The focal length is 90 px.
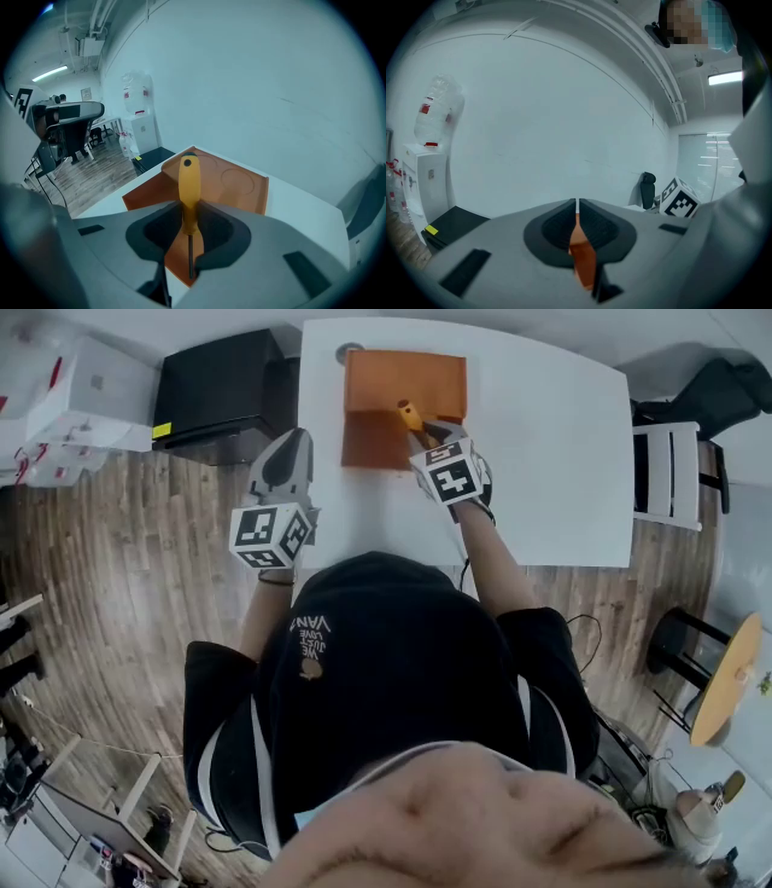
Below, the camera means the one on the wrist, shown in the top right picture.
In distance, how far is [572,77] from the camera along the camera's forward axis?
0.713 metres

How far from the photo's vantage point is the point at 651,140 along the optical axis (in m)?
1.383

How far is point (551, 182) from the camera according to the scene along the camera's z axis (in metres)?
0.668

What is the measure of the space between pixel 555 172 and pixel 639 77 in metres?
2.316

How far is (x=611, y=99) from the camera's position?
0.923 metres

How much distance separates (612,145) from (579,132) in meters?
0.397

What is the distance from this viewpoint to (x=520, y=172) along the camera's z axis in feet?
1.885

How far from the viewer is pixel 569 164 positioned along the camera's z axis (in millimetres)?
733

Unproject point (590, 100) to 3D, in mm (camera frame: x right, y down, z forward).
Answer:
(110, -515, 804)

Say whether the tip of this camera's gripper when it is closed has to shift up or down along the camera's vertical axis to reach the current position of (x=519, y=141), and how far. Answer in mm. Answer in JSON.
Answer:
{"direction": "up", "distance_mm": 138}

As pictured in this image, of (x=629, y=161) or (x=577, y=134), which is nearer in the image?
(x=577, y=134)

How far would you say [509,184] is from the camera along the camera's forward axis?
53.7 centimetres

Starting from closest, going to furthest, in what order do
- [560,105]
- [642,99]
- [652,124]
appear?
1. [560,105]
2. [642,99]
3. [652,124]

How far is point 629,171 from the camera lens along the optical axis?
1.081m

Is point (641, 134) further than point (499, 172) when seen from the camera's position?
Yes

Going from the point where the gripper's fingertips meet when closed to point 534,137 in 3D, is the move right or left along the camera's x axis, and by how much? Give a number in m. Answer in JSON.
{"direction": "left", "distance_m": 0.330}

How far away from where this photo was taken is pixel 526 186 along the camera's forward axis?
590 millimetres

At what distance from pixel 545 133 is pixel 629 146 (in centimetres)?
98.5

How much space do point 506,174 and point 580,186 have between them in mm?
591

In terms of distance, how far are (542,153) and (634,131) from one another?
3.882ft

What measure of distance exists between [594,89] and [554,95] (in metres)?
0.445

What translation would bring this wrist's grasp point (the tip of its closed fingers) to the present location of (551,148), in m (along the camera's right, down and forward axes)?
(-0.213, -0.099, 0.558)

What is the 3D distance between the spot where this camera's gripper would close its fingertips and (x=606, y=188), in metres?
0.904

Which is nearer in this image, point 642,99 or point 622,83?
point 622,83

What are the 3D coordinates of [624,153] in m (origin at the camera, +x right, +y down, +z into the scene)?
(0.559, -0.015, 1.029)

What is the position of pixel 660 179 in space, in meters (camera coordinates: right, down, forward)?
(1.906, 0.595, 1.674)

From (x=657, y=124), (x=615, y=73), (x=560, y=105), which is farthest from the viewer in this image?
(x=657, y=124)
